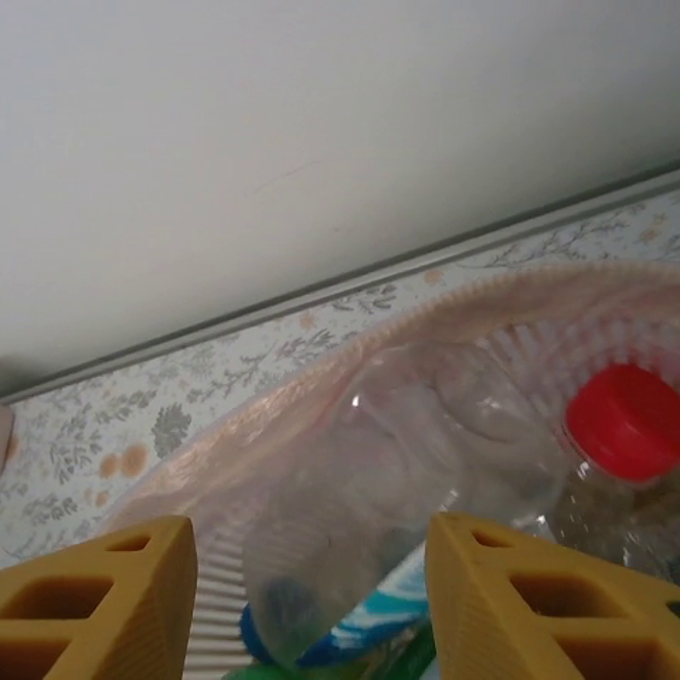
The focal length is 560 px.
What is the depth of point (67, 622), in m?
0.061
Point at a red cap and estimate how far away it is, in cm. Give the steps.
Pixel: (632, 424)
Edge pixels: (594, 462), (669, 387)
Apparent size = sqrt((669 - 594)^2 + (462 - 387)^2) = 106 px
Real size: about 2.9 cm
Depth = focal length * real size / apparent size = 560 * 2.9 / 106 = 15.3 cm
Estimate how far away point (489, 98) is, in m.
0.436
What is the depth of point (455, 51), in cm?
40.2
